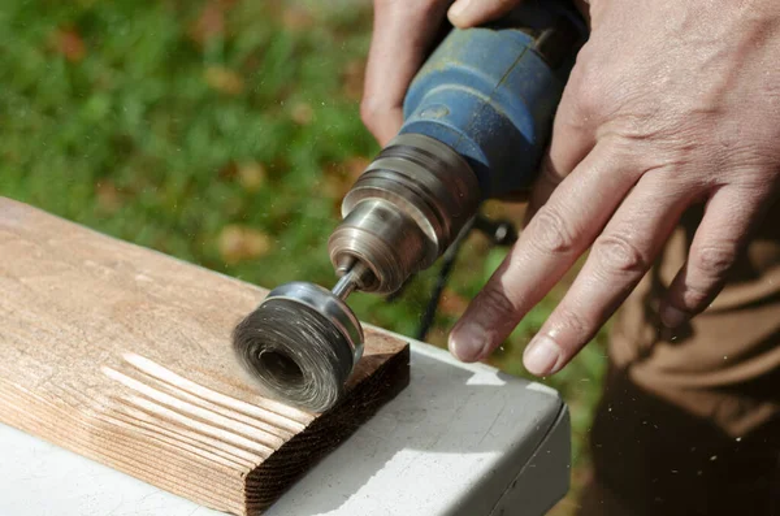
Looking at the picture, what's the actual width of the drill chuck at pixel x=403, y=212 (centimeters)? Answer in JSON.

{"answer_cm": 4.3}

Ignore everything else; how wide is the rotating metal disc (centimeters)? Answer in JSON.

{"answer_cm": 4.3}

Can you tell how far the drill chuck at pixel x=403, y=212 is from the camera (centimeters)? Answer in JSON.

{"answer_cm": 55.4}

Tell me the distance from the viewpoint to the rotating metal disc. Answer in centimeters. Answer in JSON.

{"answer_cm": 50.9}

